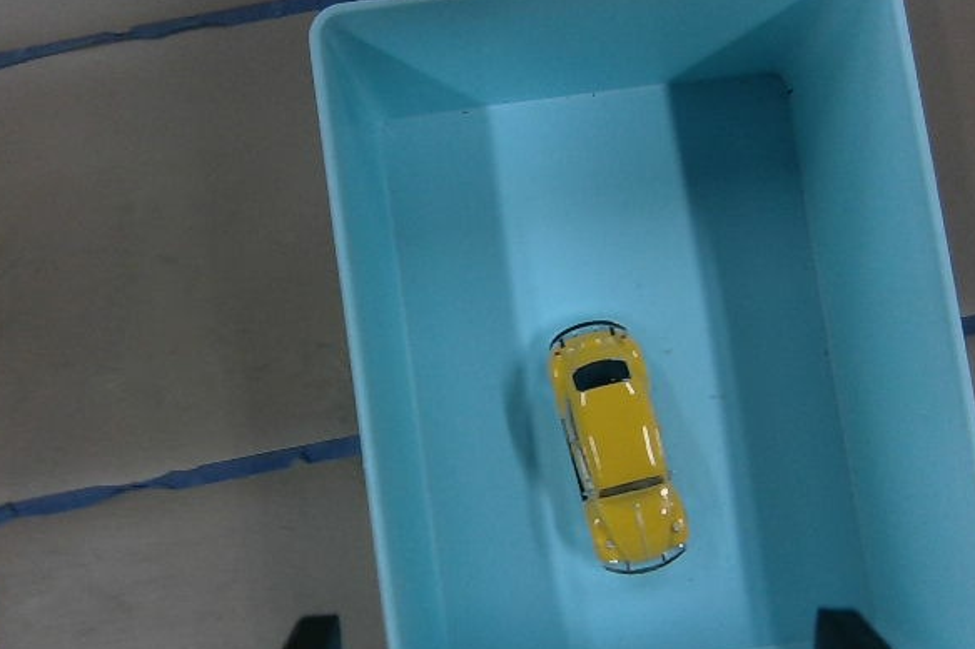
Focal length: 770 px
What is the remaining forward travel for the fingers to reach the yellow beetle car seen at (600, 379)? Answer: The approach depth from the fingertips to the yellow beetle car seen at (600, 379) is about 20.9 cm.
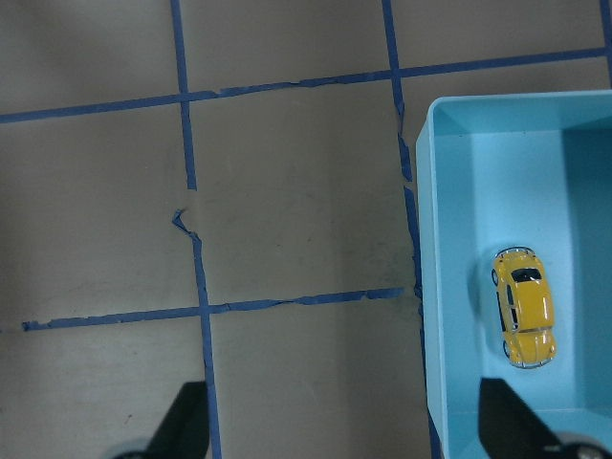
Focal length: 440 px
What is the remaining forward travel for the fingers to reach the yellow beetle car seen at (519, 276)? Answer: The approach depth from the fingertips to the yellow beetle car seen at (519, 276) is about 27.7 cm.
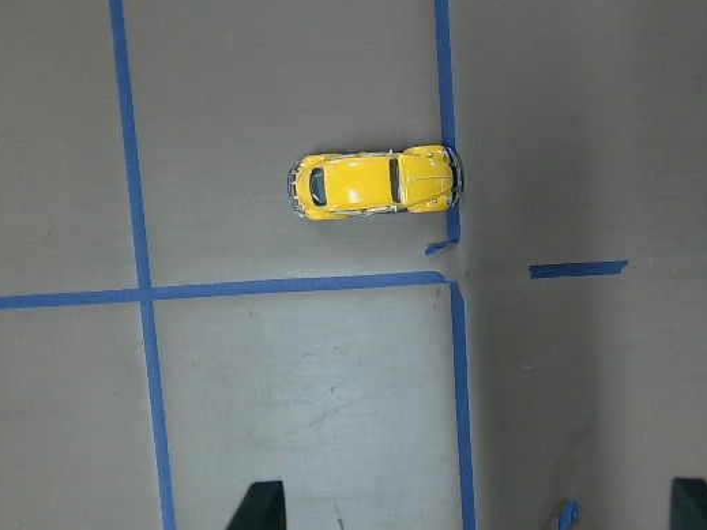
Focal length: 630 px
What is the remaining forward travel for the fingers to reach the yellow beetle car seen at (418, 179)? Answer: The approach depth from the fingertips to the yellow beetle car seen at (418, 179) is about 29.7 cm.
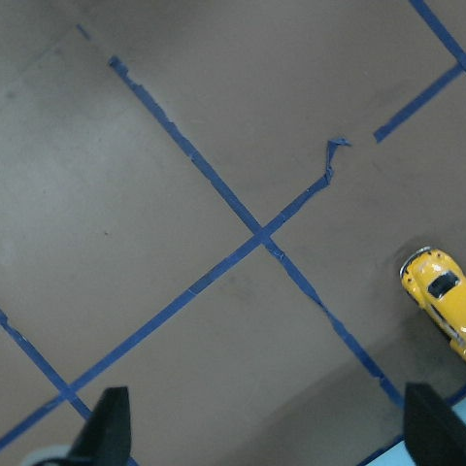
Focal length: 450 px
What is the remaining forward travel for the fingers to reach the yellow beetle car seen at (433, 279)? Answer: The approach depth from the fingertips to the yellow beetle car seen at (433, 279) is about 22.9 cm.
